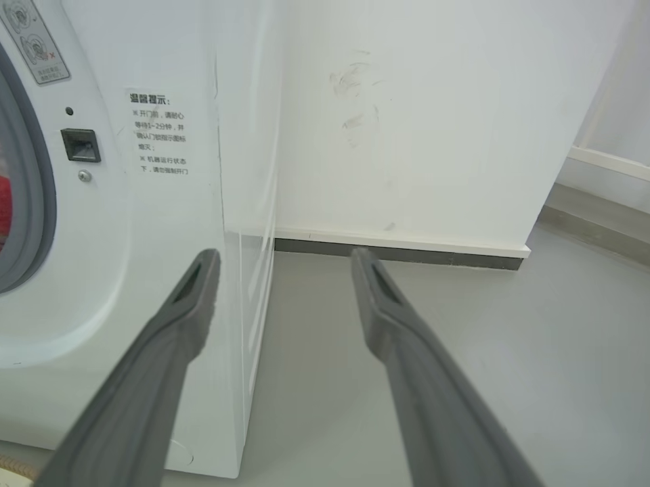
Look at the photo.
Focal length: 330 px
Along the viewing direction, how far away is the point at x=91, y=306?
283 millimetres

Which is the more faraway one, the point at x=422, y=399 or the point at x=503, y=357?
the point at x=503, y=357

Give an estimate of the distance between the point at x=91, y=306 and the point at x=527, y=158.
919 millimetres

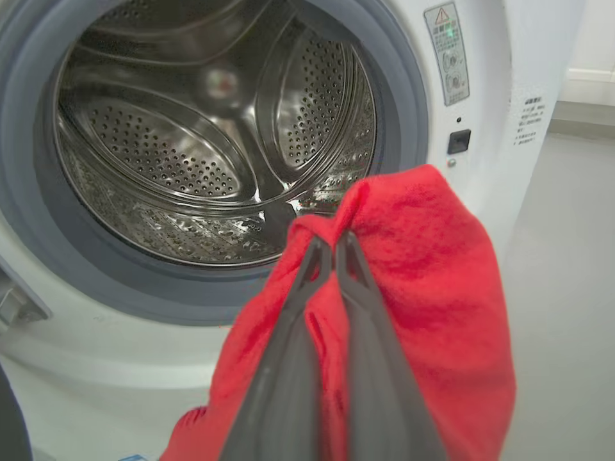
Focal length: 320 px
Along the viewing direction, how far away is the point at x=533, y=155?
312 millimetres

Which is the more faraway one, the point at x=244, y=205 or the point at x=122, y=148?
the point at x=244, y=205

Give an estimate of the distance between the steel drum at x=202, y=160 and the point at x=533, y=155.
566 millimetres

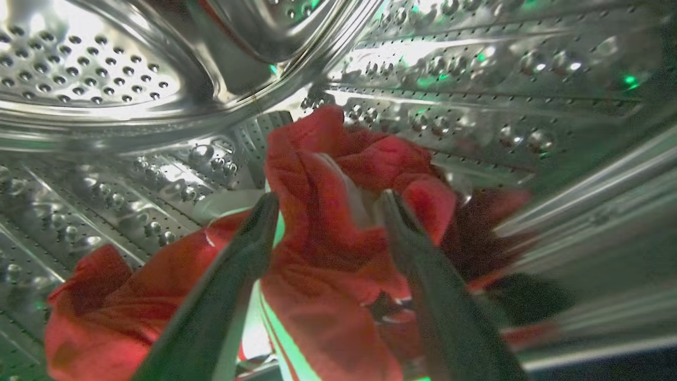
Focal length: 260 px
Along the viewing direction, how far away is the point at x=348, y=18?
282 millimetres

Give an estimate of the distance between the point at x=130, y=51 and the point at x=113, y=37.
18 millimetres

